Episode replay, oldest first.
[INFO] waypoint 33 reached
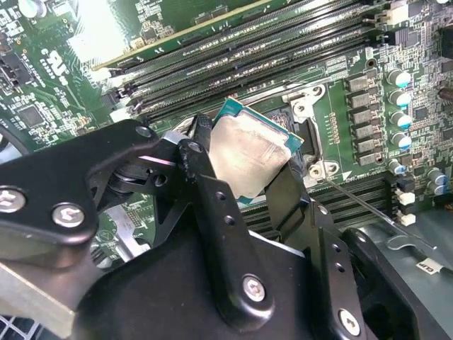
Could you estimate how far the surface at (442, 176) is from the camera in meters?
0.186m or so.
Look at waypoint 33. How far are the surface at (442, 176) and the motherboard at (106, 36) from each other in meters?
Somewhere around 0.225m.
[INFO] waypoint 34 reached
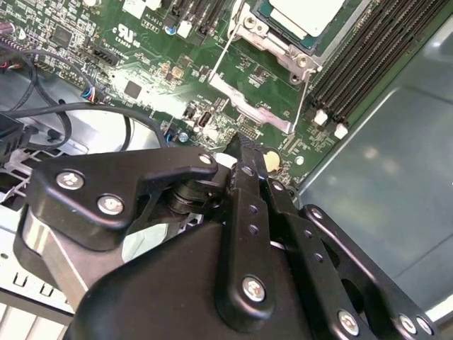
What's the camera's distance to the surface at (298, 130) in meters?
About 0.230m from the camera.
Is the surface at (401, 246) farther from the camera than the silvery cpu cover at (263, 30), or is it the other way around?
the silvery cpu cover at (263, 30)
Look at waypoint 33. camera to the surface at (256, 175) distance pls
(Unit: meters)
Somewhere near 0.149m.
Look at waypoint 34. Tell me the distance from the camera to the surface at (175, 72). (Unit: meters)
0.207m, roughly.
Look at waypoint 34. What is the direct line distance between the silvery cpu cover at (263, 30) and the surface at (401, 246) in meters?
I'd say 0.157m.
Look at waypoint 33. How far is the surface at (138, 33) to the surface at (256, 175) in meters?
They're about 0.098m apart.
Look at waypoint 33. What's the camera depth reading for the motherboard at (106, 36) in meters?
Its depth is about 0.149m.
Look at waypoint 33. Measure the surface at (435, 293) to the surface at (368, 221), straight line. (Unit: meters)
Estimated: 0.061m.
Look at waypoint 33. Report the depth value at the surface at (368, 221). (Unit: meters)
The depth is 0.214m.
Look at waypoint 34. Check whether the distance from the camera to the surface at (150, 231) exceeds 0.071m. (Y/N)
Y.
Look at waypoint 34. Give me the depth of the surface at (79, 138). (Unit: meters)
0.249m, roughly.
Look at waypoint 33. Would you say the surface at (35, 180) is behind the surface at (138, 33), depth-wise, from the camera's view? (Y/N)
N.
